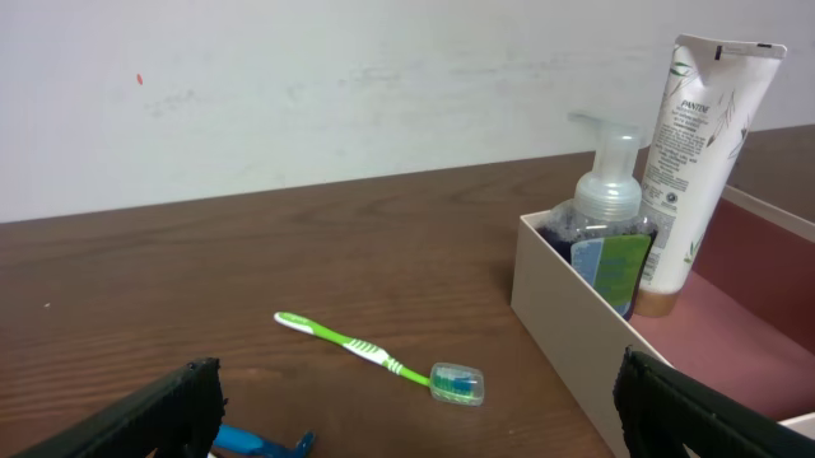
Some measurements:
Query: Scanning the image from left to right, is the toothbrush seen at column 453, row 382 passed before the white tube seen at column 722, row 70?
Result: yes
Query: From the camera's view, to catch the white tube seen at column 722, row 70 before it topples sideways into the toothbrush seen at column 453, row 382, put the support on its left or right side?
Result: left
